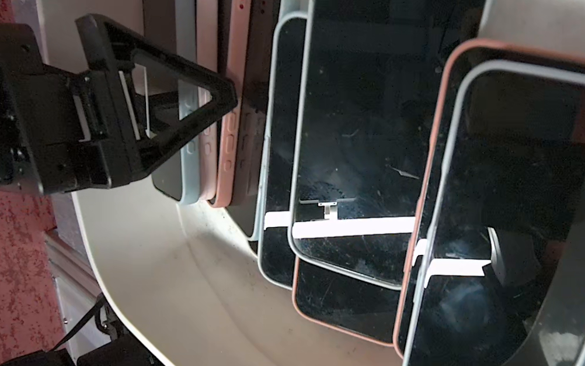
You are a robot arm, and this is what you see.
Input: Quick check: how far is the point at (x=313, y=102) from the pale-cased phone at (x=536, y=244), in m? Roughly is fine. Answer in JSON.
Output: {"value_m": 0.12}
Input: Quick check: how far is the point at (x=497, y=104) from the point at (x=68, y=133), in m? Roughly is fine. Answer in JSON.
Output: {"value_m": 0.19}
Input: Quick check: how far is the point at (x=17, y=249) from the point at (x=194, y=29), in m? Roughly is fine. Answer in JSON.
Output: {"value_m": 0.59}
